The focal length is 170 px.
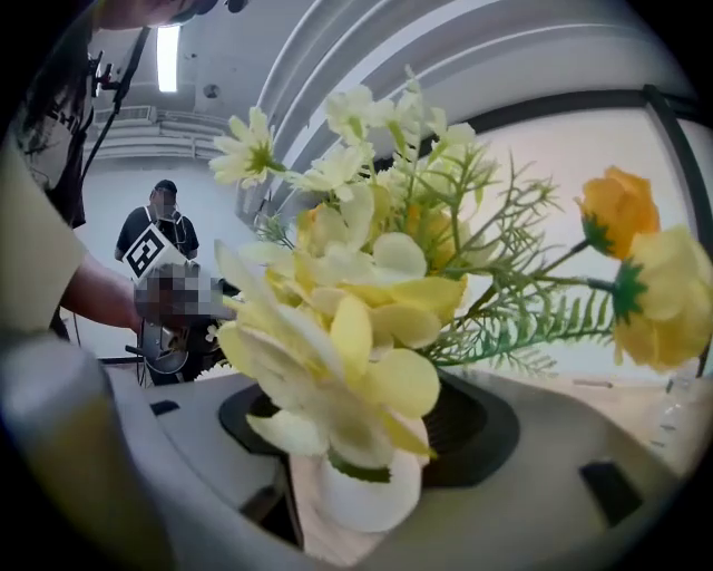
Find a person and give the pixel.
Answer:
(165, 229)

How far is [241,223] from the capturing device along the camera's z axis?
2100 mm

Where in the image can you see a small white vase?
[357,496]

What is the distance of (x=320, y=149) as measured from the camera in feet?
3.58

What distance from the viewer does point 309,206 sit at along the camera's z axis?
1630 millimetres
